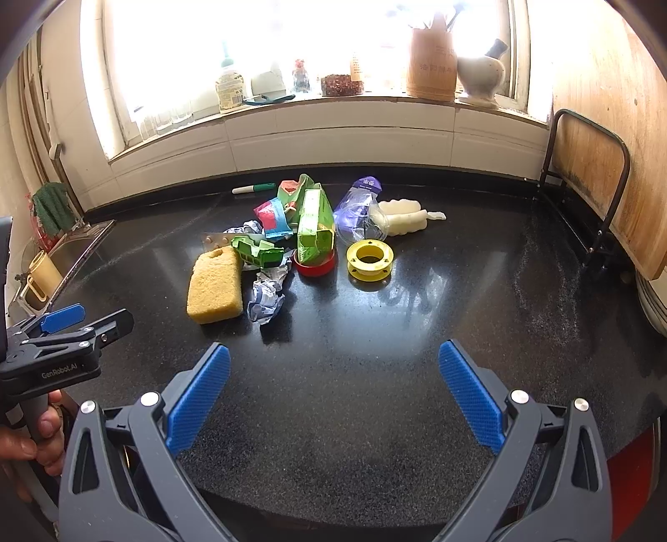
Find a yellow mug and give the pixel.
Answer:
(40, 273)

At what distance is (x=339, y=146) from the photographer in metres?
0.446

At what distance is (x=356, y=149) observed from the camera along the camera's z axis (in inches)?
17.61

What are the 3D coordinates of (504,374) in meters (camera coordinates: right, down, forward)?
(0.166, 0.099, 0.197)

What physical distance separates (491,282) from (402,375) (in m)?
0.172

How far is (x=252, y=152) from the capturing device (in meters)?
0.470

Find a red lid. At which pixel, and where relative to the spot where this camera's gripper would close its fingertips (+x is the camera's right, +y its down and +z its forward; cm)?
[316, 269], offset (-2.4, -4.1, 17.6)

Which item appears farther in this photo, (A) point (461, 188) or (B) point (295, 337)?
(A) point (461, 188)

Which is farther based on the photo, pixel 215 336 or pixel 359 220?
pixel 359 220

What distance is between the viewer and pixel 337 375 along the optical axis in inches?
8.74

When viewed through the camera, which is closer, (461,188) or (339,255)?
(339,255)

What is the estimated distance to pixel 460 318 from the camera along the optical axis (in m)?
0.251

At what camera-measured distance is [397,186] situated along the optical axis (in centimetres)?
46.8

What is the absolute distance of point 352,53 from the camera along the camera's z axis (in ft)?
1.080

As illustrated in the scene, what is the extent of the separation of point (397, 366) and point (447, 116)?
1.398 ft

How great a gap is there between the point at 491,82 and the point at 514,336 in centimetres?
42.7

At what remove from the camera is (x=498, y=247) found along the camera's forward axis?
326 mm

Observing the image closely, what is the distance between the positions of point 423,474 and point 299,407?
0.402ft

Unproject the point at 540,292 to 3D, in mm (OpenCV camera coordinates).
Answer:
(272, 25, 259)
